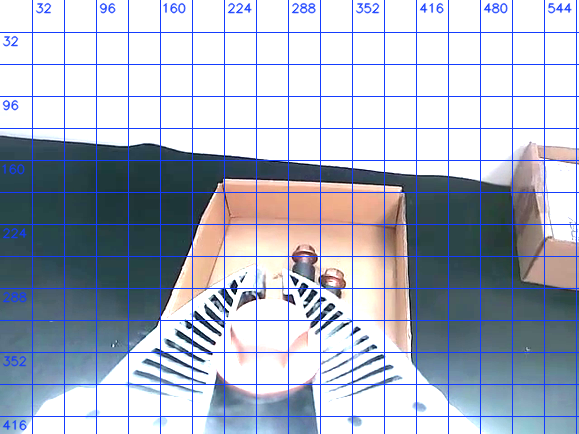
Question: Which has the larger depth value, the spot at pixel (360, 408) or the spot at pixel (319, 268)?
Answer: The spot at pixel (319, 268)

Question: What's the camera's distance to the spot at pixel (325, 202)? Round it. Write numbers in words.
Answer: Thirty-six centimetres

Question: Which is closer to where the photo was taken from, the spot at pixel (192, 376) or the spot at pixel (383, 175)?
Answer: The spot at pixel (192, 376)

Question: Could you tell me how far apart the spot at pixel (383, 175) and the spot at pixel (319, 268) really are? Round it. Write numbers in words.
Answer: Thirteen centimetres

